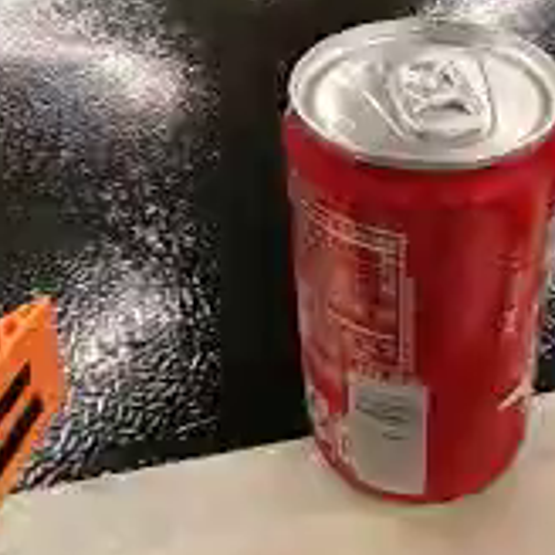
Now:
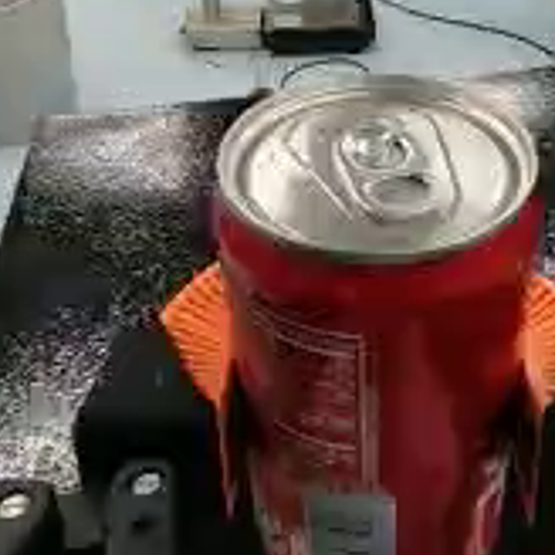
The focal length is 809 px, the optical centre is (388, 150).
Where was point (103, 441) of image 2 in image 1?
moved
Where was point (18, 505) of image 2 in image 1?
moved
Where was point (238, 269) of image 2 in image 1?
moved
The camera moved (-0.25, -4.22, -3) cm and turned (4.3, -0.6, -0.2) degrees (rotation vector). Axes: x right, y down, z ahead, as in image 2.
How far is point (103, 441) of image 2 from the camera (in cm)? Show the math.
Same point in image 1: it moved, so can't triangulate
Depth by eye: about 13.3 cm
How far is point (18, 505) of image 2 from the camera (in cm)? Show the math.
Same point in image 1: it moved, so can't triangulate
Depth by eye: about 12.1 cm
